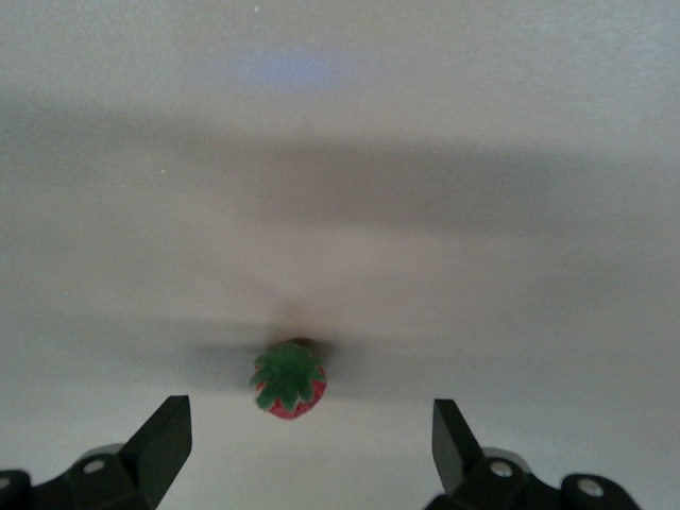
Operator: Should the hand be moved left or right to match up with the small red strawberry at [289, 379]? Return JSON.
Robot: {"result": "left"}
